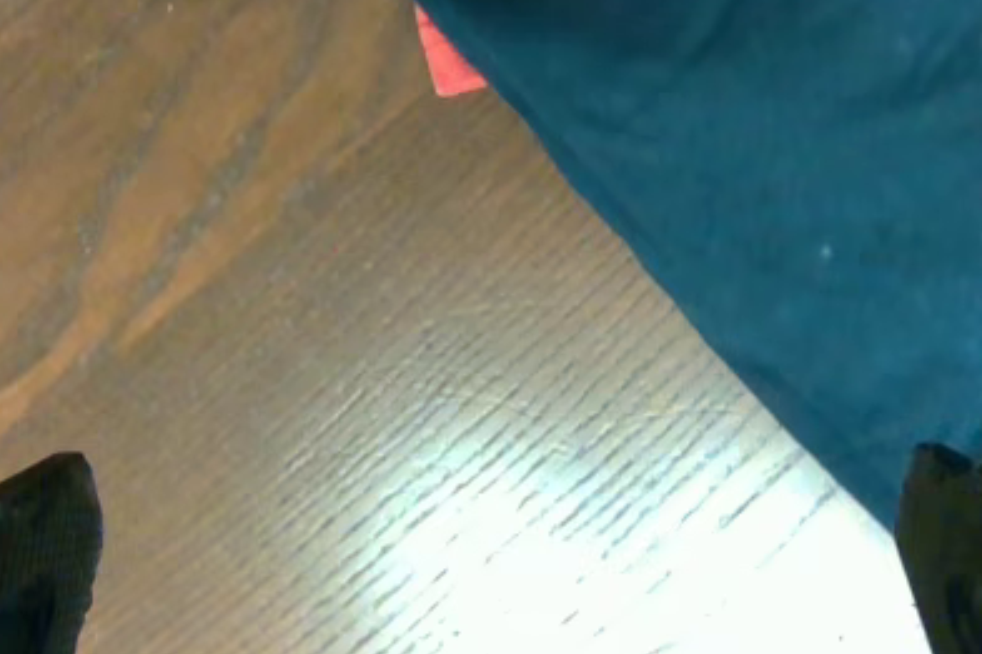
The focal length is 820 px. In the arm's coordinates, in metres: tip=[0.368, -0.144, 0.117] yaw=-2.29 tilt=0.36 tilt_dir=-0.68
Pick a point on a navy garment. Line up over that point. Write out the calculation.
Navy garment: at (875, 13)
Going straight down, the gripper lands at: (500, 316)
Gap right in the image ≈ 0.092 m
Gap up in the image ≈ 0.080 m
Image right, in the arm's axes = (cos(yaw), sin(yaw)) = (cos(-2.29), sin(-2.29)) = (-0.659, -0.752)
Image up, in the arm's axes = (-sin(yaw), cos(yaw)) = (0.752, -0.659)
Move = gap right * image right + gap up * image up = 0.092 * (-0.659, -0.752) + 0.080 * (0.752, -0.659) = (0.000, -0.122) m
Target = tip + move = (0.368, -0.144) + (0.000, -0.122) = (0.368, -0.266) m
Length of the move = sqrt(0.000^2 + (-0.122)^2) = 0.122 m
Already lined up (within 0.02 m)? 0.122 >= 0.02, so no
